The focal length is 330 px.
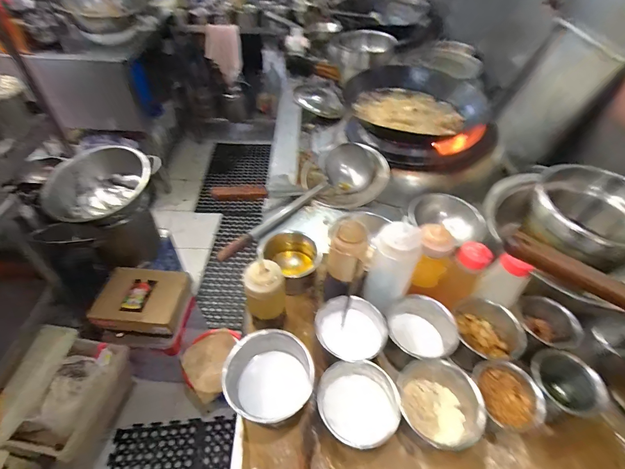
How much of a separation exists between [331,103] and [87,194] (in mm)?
965

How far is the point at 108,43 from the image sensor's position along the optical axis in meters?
1.38

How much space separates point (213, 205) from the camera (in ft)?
6.63

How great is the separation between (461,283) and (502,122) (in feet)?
2.91

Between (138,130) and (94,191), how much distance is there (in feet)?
2.21

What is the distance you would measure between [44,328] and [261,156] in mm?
1766

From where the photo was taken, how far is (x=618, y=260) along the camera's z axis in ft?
1.98

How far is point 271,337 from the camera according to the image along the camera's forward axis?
560 millimetres

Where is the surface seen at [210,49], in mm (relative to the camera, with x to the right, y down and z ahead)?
(-593, -1070, 1903)

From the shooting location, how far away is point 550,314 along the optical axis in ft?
2.05

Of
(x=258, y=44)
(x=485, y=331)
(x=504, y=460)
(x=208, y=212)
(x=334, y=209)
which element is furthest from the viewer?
(x=258, y=44)

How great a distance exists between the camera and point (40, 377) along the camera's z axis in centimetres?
95.1

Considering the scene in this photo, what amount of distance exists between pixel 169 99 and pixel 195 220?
84.2 centimetres

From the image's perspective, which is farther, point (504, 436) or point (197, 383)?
point (197, 383)

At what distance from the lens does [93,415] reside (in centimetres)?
103.5

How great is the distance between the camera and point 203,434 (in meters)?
1.21

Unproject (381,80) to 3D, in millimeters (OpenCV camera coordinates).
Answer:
(239, -532, 1135)

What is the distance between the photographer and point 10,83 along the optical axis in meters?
0.88

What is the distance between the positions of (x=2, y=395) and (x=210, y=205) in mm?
1301

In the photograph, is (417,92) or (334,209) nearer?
(334,209)

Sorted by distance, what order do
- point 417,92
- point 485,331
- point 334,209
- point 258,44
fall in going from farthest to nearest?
point 258,44, point 417,92, point 334,209, point 485,331

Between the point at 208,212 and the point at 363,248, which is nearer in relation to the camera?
the point at 363,248

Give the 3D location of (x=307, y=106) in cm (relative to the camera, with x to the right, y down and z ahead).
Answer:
(-2.1, -53.3, 137.1)
